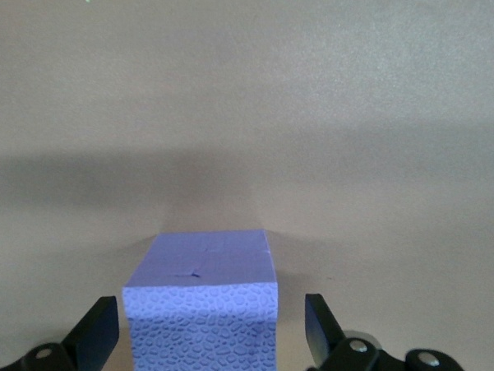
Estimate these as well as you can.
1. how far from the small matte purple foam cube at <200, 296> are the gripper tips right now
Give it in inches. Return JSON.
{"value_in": 2.0}
